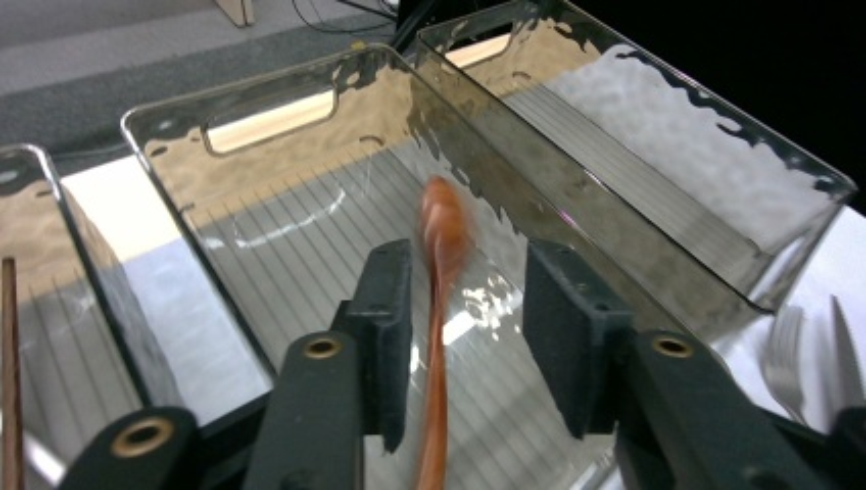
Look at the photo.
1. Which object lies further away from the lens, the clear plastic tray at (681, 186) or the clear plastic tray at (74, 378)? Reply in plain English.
Of the clear plastic tray at (681, 186) and the clear plastic tray at (74, 378), the one sitting further away is the clear plastic tray at (681, 186).
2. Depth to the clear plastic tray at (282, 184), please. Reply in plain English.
From the viewpoint of this photo, the clear plastic tray at (282, 184) is 11.6 in away.
